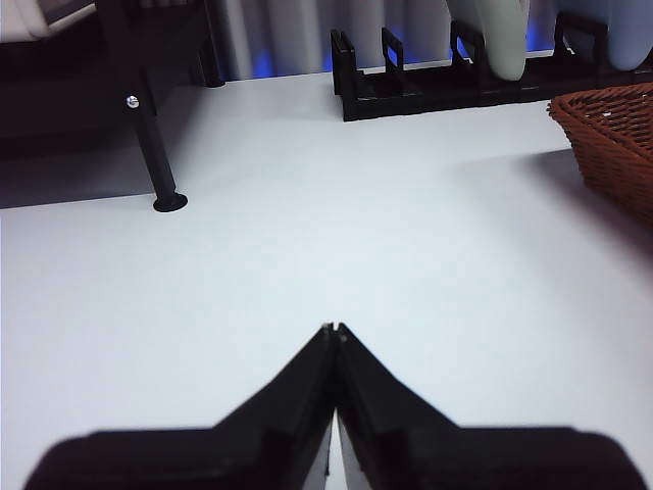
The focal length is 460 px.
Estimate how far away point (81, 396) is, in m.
0.242
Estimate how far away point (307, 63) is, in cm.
72.9
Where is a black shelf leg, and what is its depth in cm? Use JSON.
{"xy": [168, 201], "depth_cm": 39.2}
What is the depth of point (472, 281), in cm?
29.9
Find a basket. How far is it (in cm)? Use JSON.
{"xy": [624, 158], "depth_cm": 29.6}
